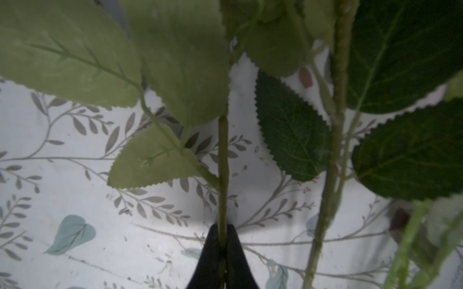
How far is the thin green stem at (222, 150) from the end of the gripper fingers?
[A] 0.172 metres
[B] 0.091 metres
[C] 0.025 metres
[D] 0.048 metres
D
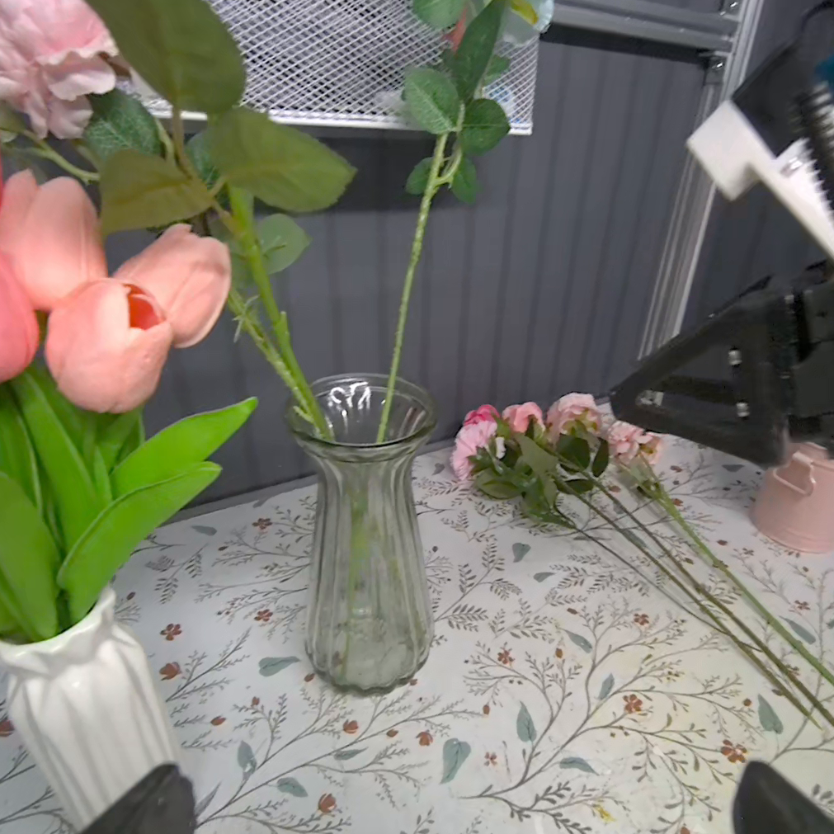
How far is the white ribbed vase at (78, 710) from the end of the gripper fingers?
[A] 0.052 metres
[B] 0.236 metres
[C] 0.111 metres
B
